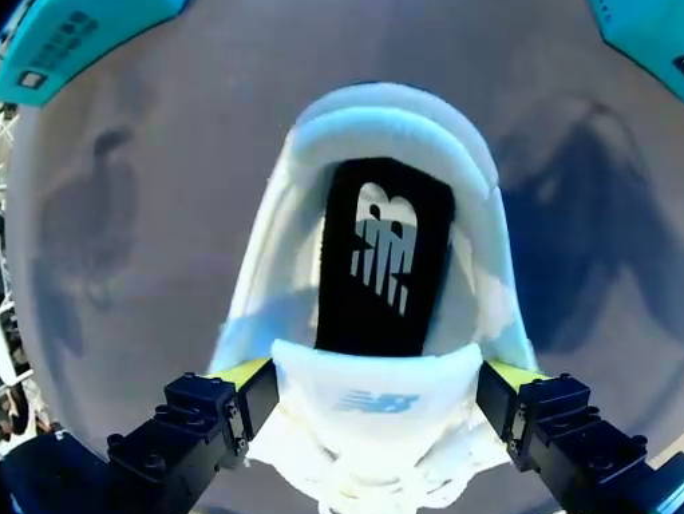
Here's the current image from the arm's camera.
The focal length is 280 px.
point-to-point distance the black insole at [380, 254]–the tongue at [374, 400] ... 63 mm
the black insole at [380, 254] depth estimate ... 125 mm
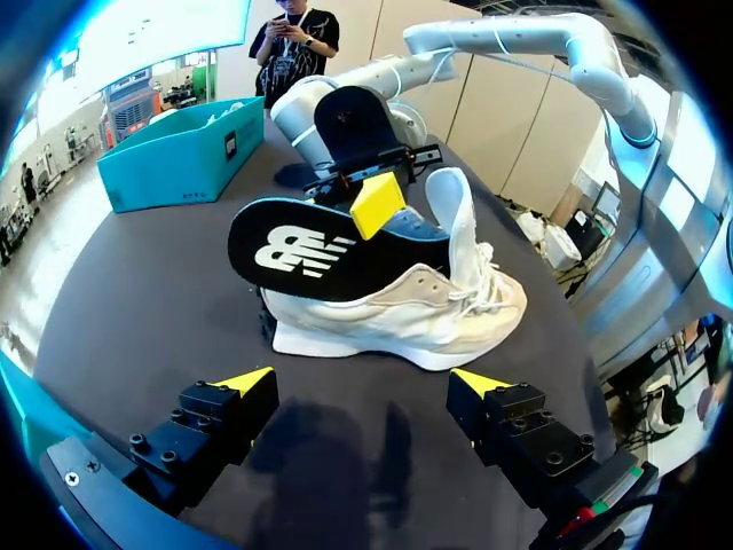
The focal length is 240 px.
point-to-point distance the white shoe at [424, 316]–the surface at [288, 316] ... 113 mm
the surface at [507, 378] depth estimate ... 231 mm
